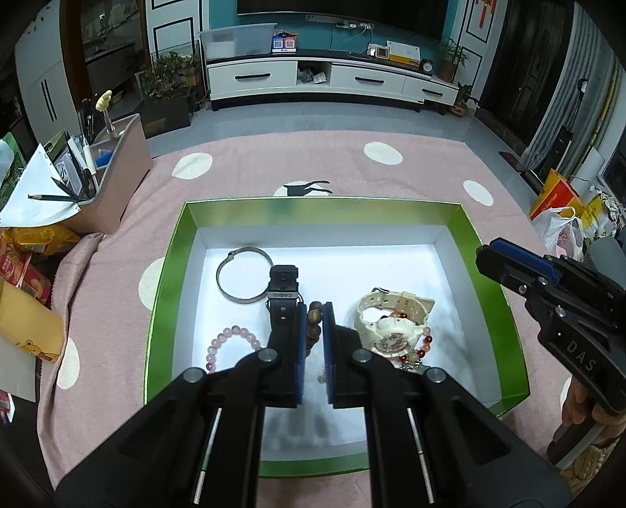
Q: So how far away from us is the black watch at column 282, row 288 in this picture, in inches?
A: About 6.5 in.
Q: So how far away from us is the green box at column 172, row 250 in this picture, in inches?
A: About 6.5 in.
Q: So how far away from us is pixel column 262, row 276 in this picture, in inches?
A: About 9.2 in.
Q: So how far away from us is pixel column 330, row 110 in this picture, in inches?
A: About 58.8 in.
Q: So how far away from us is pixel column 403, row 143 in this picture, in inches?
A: About 16.6 in.
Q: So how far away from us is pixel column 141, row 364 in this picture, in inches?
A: About 6.6 in.
